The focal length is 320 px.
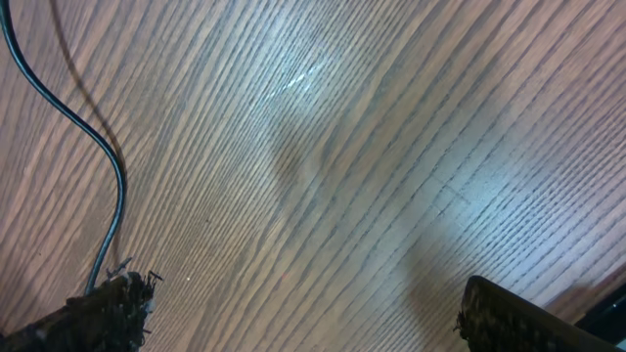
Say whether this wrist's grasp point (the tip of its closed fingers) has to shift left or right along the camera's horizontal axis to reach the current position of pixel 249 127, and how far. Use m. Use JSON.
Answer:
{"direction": "left", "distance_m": 0.038}

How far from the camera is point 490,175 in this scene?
0.625 ft

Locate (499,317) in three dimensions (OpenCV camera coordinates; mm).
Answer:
(47, 36, 78)

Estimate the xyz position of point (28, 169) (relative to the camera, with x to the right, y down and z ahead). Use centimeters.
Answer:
(-20.6, -0.4, 23.0)

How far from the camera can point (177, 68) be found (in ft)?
0.644

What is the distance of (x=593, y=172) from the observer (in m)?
0.183

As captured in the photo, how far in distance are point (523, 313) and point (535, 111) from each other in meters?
0.149

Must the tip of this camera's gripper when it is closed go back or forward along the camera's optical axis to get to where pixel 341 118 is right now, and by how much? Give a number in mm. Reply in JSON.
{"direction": "forward", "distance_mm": 97}

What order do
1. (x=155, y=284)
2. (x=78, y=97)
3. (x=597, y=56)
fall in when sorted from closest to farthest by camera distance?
(x=597, y=56) < (x=78, y=97) < (x=155, y=284)

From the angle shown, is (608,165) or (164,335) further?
(164,335)

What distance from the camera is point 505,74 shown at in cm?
17.4

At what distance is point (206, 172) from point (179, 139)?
0.092 ft

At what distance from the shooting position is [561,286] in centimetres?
20.4

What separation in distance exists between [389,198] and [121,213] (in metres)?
0.191

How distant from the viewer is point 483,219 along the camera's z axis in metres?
0.198

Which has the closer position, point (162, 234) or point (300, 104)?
point (300, 104)

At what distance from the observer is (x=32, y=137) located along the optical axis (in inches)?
8.75

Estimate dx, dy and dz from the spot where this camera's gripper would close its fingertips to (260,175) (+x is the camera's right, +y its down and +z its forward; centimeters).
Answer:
(-3.2, -3.4, 11.4)

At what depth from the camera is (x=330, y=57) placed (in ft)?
0.602

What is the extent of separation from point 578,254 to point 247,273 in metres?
0.217

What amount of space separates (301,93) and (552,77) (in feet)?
0.456

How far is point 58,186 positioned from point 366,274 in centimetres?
23.2

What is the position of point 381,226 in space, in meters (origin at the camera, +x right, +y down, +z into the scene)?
(0.047, 0.034, 0.208)

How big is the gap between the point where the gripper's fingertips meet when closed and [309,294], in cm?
14.4

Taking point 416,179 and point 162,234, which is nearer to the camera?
point 416,179

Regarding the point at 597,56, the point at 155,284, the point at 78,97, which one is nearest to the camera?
the point at 597,56

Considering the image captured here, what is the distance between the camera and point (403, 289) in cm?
21.9
